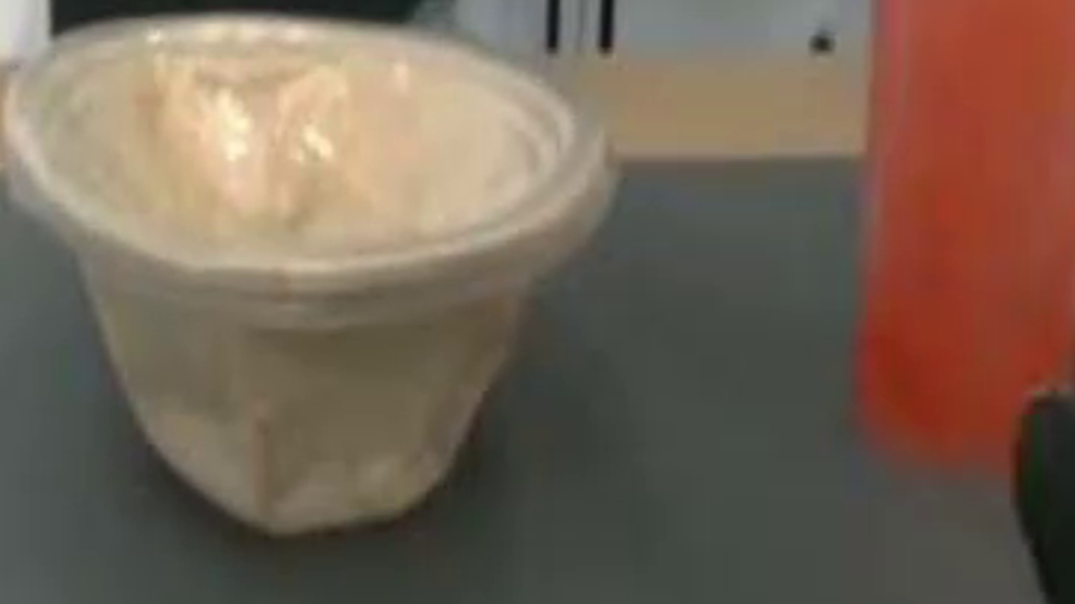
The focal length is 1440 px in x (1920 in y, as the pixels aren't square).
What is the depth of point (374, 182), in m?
0.429
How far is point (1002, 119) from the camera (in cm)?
35.0
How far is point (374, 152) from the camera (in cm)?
43.3
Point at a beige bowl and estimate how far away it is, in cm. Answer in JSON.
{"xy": [350, 309], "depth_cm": 27.9}
